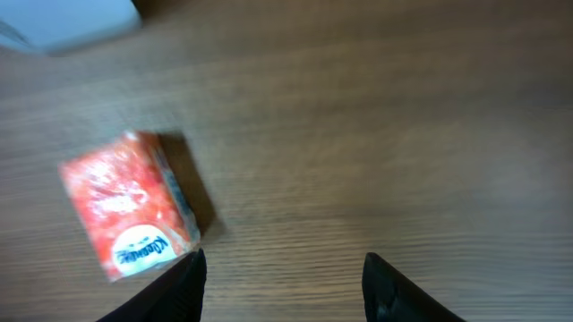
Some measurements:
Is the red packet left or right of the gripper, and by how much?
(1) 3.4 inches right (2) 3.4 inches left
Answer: 2
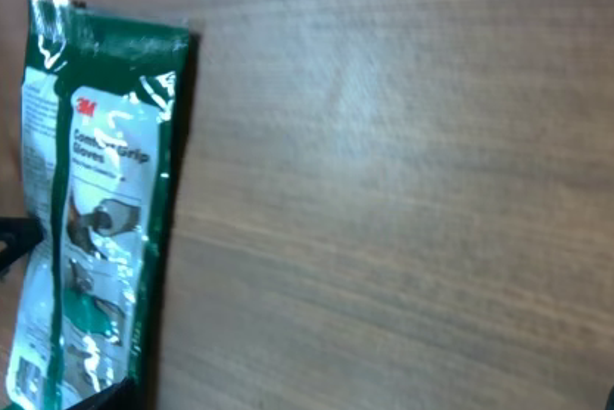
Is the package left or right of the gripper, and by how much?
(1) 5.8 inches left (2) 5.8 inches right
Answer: 1
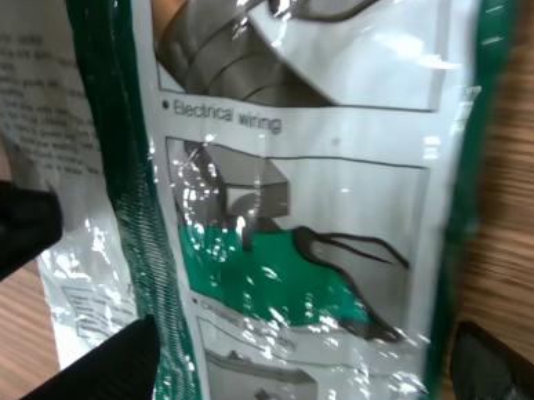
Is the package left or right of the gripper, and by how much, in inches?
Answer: 0.5 inches left
